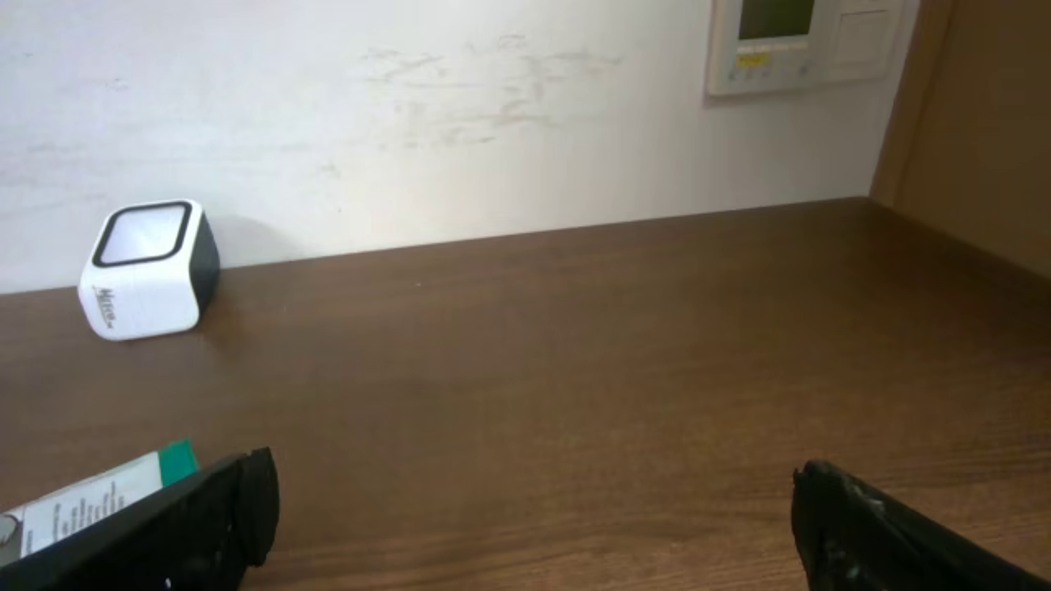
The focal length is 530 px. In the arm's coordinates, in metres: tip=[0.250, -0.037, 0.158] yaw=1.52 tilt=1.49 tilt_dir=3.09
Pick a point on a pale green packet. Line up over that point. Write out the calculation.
Pale green packet: pixel (41, 522)
Spot straight below the gripper: below the picture
Gap right in the picture ≈ -0.267 m
Gap up in the picture ≈ 0.121 m
Picture right, in the arm's axes = (cos(yaw), sin(yaw)) = (cos(1.52), sin(1.52)) = (0.051, 0.999)
Picture up, in the arm's axes = (-sin(yaw), cos(yaw)) = (-0.999, 0.051)
Move = gap right · picture right + gap up · picture up = -0.267 · (0.051, 0.999) + 0.121 · (-0.999, 0.051) = (-0.134, -0.261) m
New position = tip + move = (0.250, -0.037) + (-0.134, -0.261) = (0.116, -0.298) m
Distance to move = √((-0.134)² + (-0.261)²) = 0.293 m
Lined up before the move (within 0.02 m)? 0.293 ≥ 0.02, so no
